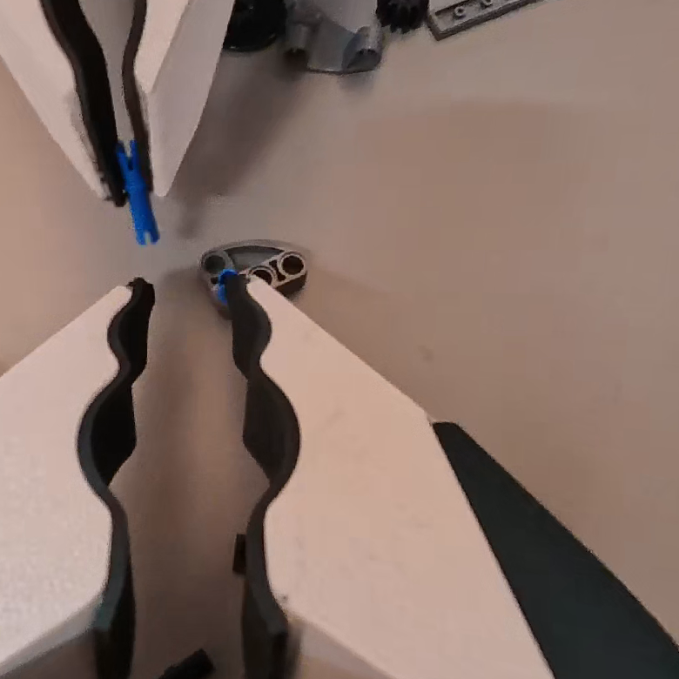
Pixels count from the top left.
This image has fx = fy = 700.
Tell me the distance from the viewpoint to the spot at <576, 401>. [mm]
172mm

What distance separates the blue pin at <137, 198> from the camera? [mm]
134mm

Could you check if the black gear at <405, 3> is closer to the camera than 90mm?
nope

